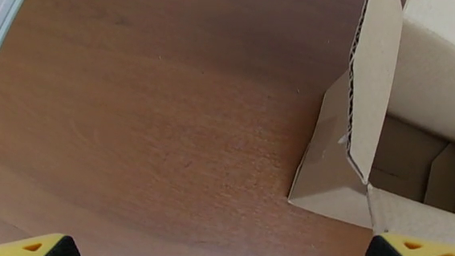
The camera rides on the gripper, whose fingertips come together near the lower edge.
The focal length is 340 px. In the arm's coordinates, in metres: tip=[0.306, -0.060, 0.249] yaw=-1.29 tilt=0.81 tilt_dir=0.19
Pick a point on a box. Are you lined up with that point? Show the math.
Box: pixel (437, 142)
Spot straight below the gripper: (202, 216)
Offset right in the image: about 0.295 m
Offset up in the image: about 0.068 m
Image right, in the arm's axes = (cos(yaw), sin(yaw)) = (cos(-1.29), sin(-1.29)) = (0.277, -0.961)
Image up, in the arm's axes = (-sin(yaw), cos(yaw)) = (0.961, 0.277)
Move = offset right * image right + offset up * image up = 0.295 * (0.277, -0.961) + 0.068 * (0.961, 0.277) = (0.147, -0.265) m
New position = tip + move = (0.306, -0.060) + (0.147, -0.265) = (0.453, -0.325) m
Length of the move = sqrt(0.147^2 + (-0.265)^2) = 0.303 m
Lined up (within 0.02 m)? 0.303 >= 0.02, so no
